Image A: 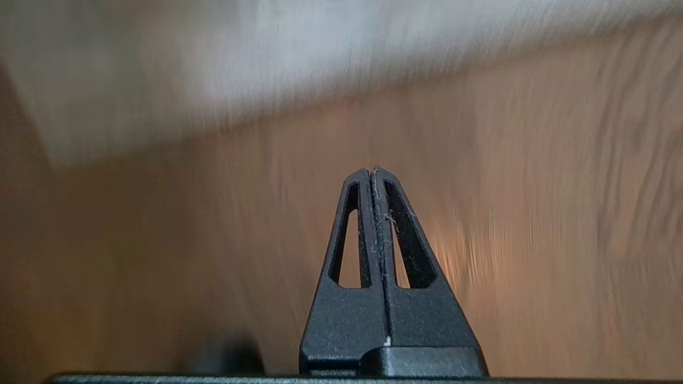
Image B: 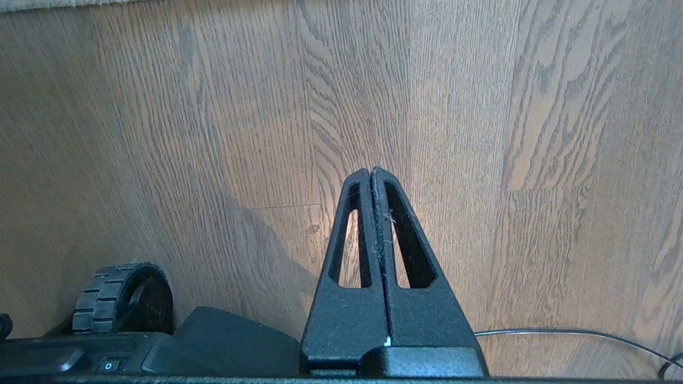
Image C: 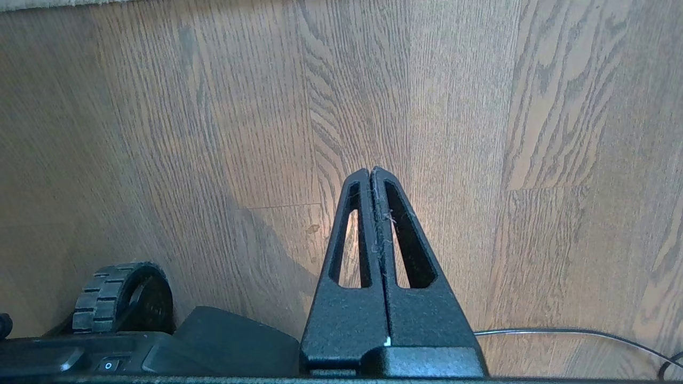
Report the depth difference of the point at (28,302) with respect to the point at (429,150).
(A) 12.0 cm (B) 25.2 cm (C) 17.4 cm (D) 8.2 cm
A
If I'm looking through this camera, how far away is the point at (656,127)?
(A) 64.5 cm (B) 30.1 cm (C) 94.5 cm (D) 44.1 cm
D
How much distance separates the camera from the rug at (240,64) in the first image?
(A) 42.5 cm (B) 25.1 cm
A
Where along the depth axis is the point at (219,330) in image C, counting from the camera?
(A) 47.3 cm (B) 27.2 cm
A
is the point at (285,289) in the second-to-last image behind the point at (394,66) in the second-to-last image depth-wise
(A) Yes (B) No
A
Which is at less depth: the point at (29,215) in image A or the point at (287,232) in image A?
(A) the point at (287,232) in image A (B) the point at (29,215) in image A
A
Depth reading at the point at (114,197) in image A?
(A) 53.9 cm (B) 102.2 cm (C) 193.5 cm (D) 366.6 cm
A
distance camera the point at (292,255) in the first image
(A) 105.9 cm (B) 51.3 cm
B
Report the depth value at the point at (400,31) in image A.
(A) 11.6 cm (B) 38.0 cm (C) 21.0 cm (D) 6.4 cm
B
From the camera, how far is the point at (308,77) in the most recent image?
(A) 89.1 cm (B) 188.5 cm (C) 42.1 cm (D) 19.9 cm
C
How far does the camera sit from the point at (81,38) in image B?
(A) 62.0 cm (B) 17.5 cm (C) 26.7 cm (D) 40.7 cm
D
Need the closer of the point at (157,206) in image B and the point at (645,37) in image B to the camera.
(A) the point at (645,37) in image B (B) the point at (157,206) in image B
A
